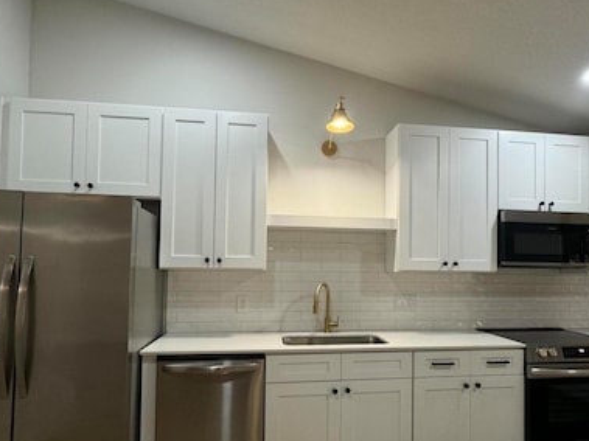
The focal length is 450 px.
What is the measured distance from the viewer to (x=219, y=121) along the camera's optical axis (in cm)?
296

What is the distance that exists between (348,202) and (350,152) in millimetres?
382

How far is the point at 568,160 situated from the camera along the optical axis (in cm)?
319

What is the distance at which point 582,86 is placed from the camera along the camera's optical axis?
2874 mm

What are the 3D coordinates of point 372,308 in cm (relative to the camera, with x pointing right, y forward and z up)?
(60, 331, -67)

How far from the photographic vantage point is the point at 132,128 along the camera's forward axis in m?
2.92

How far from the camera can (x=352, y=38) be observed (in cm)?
300

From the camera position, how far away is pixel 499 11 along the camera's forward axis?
2391mm

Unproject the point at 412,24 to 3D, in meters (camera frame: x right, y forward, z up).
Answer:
(0.71, 2.67, 1.15)

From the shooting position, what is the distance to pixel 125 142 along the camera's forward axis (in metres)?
2.91

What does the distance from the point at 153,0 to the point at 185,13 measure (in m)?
0.22

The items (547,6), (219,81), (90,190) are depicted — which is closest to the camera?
(547,6)

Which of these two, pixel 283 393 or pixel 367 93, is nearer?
pixel 283 393

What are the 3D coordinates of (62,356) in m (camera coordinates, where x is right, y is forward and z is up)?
(-1.15, 2.28, -0.69)

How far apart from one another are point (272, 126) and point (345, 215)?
86 cm

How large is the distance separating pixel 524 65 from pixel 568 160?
2.84 feet

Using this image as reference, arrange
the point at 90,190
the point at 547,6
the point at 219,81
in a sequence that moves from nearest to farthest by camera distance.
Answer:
the point at 547,6 < the point at 90,190 < the point at 219,81

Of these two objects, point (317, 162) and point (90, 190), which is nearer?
point (90, 190)

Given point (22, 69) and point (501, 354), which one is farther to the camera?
point (22, 69)

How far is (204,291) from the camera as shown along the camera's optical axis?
127 inches

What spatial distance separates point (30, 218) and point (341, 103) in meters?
1.83

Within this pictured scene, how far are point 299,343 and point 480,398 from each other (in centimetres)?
123

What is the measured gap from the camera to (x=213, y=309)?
3.21m
